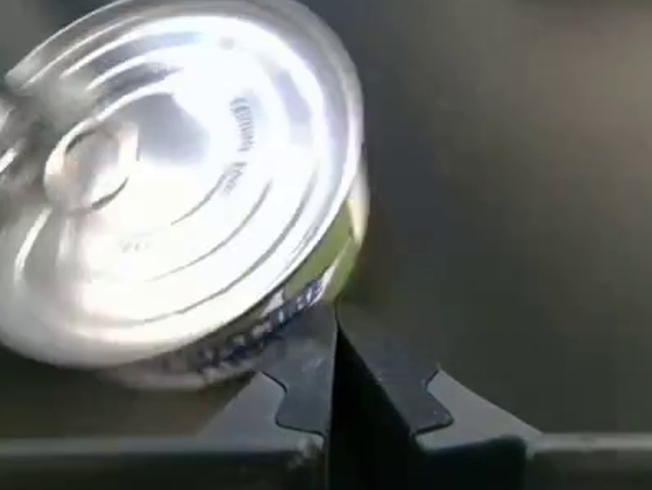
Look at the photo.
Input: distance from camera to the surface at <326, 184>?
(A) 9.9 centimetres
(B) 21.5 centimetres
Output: A
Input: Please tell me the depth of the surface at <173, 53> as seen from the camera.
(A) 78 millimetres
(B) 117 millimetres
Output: B
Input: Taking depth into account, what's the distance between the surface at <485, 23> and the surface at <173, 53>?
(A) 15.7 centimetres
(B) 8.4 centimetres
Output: B
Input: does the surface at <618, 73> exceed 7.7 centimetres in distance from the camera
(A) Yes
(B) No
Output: A
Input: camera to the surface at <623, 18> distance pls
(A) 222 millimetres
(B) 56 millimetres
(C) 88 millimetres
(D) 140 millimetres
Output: D
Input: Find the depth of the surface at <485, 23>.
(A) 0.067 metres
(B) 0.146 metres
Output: B
